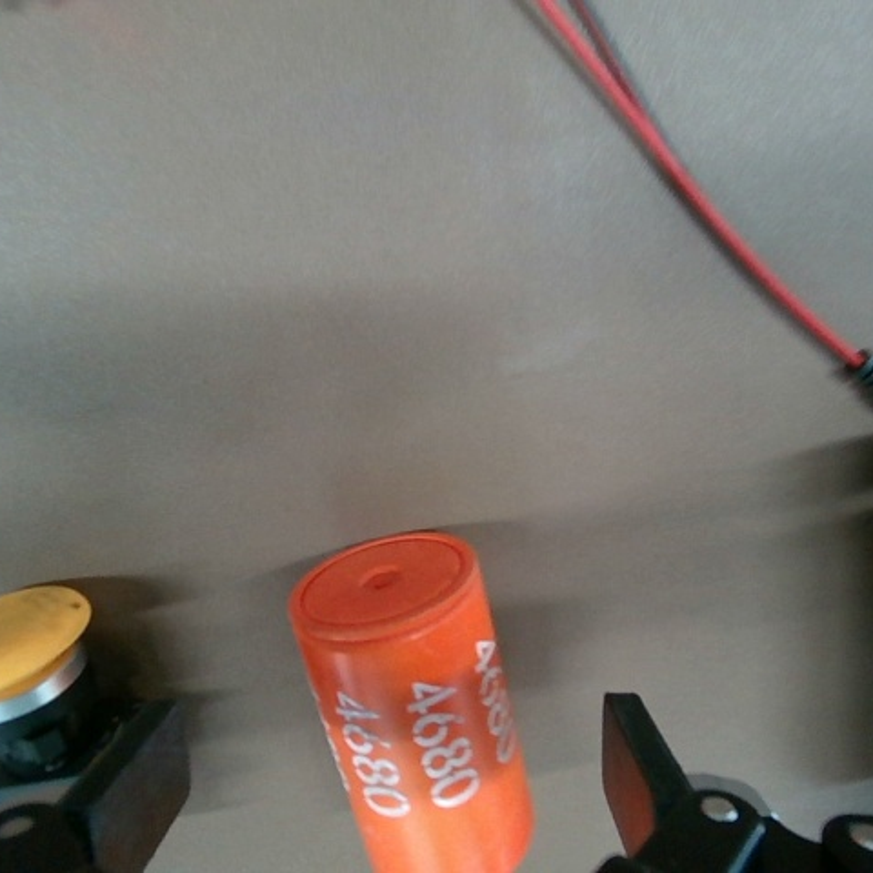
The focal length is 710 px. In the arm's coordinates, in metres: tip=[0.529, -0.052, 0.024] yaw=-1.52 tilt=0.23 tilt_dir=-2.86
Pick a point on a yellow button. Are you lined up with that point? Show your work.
Yellow button: at (11, 664)
Spot straight below the gripper: (400, 710)
Offset right in the picture ≈ -0.089 m
Offset up in the picture ≈ 0.015 m
Picture right, in the arm's axes = (cos(yaw), sin(yaw)) = (cos(-1.52), sin(-1.52)) = (0.051, -0.999)
Picture up, in the arm's axes = (-sin(yaw), cos(yaw)) = (0.999, 0.051)
Move = offset right × picture right + offset up × picture up = -0.089 × (0.051, -0.999) + 0.015 × (0.999, 0.051) = (0.010, 0.090) m
Goal = tip + move = (0.529, -0.052) + (0.010, 0.090) = (0.539, 0.038) m
Distance to move = √(0.010² + 0.090²) = 0.091 m
Lined up (within 0.02 m)? 0.091 ≥ 0.02, so no
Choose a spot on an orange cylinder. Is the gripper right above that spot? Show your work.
Orange cylinder: at (411, 699)
Spot straight below the gripper: (400, 710)
Offset right in the picture ≈ 0.003 m
Offset up in the picture ≈ 0.011 m
Picture right, in the arm's axes = (cos(yaw), sin(yaw)) = (cos(-1.52), sin(-1.52)) = (0.051, -0.999)
Picture up, in the arm's axes = (-sin(yaw), cos(yaw)) = (0.999, 0.051)
Move = offset right × picture right + offset up × picture up = 0.003 × (0.051, -0.999) + 0.011 × (0.999, 0.051) = (0.011, -0.002) m
Goal = tip + move = (0.529, -0.052) + (0.011, -0.002) = (0.540, -0.054) m
Distance to move = √(0.011² + (-0.002)²) = 0.011 m
Lined up (within 0.02 m)? 0.011 < 0.02, so yes
